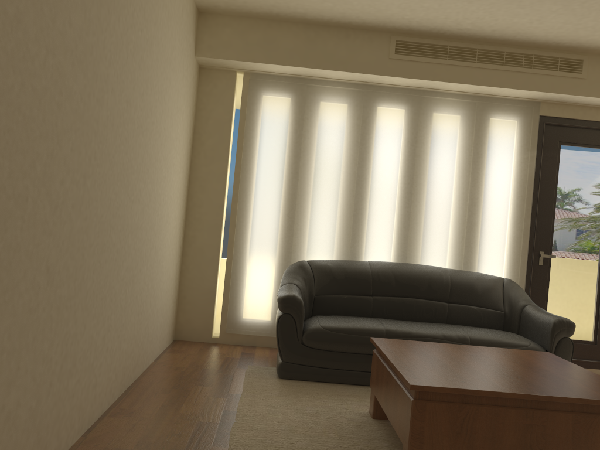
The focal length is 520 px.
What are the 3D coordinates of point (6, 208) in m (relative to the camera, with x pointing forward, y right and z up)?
(1.71, -0.97, 0.05)

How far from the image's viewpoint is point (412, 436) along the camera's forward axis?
2365 millimetres

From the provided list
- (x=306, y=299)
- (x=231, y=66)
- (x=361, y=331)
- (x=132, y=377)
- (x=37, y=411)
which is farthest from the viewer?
(x=231, y=66)

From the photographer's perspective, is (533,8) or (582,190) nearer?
(533,8)

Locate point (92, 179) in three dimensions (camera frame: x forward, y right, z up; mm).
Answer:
(2448, -978, 217)

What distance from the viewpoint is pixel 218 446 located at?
2.65 metres

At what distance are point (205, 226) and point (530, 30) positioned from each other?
3339 millimetres

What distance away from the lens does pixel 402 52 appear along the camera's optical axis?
16.2ft

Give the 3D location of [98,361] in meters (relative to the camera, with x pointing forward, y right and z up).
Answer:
(2.78, -1.08, -0.73)

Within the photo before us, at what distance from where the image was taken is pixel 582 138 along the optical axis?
16.7 feet

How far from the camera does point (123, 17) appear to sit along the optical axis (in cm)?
267

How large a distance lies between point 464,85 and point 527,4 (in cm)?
93

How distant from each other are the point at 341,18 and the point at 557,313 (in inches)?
137

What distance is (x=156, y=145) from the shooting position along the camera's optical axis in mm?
3594

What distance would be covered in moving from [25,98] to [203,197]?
10.4 feet

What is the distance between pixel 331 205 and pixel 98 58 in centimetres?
291

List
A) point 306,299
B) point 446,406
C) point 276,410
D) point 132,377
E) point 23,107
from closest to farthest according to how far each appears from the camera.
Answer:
1. point 23,107
2. point 446,406
3. point 276,410
4. point 132,377
5. point 306,299

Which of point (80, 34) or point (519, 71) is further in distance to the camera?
point (519, 71)

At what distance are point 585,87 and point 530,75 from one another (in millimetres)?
518

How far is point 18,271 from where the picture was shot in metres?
1.83

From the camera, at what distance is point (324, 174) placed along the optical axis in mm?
4963

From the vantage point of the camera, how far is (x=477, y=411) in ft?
7.80
